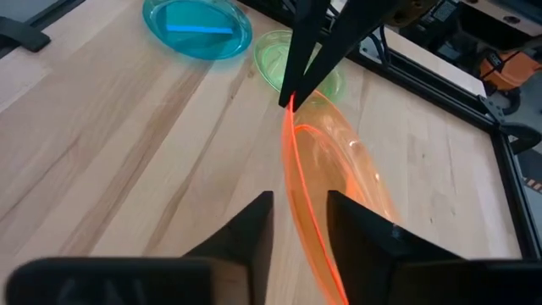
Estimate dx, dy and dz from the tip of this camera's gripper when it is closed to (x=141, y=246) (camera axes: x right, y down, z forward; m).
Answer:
(-0.128, 0.063, 0.135)

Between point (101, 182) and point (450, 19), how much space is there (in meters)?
2.75

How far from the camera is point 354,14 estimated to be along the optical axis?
4.60 inches

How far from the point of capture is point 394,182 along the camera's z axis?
39.1 centimetres

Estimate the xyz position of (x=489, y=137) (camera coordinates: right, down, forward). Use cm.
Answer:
(43.2, -3.3, 54.4)

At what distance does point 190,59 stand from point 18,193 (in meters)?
0.24

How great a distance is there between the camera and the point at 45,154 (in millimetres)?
253

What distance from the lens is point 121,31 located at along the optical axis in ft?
1.16

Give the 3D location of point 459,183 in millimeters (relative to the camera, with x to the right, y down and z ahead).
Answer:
(303, 47, 442)

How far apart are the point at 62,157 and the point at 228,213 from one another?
0.543ft

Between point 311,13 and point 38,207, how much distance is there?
0.27 metres

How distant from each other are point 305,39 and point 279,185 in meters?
0.22

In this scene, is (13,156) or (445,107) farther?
(445,107)

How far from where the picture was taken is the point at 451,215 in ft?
1.31

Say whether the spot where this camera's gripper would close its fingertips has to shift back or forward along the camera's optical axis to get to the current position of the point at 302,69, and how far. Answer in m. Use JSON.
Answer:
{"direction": "forward", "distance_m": 0.019}

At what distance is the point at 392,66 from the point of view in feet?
1.67

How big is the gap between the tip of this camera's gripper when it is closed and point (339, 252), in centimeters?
2.6

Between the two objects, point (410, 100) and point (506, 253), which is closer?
point (506, 253)

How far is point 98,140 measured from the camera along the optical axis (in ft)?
0.91

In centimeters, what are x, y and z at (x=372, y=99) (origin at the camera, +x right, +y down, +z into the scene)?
(17.0, -9.3, 46.8)

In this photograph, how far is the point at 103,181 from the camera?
0.26 metres

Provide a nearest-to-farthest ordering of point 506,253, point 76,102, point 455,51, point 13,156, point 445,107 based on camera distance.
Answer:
point 13,156
point 76,102
point 506,253
point 445,107
point 455,51

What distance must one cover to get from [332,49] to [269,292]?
0.23 meters

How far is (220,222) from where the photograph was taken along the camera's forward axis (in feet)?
0.92

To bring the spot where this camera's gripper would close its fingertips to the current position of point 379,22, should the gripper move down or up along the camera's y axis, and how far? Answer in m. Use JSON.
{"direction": "up", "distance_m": 0.075}

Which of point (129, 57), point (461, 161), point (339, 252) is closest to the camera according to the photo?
point (339, 252)

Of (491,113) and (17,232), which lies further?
(491,113)
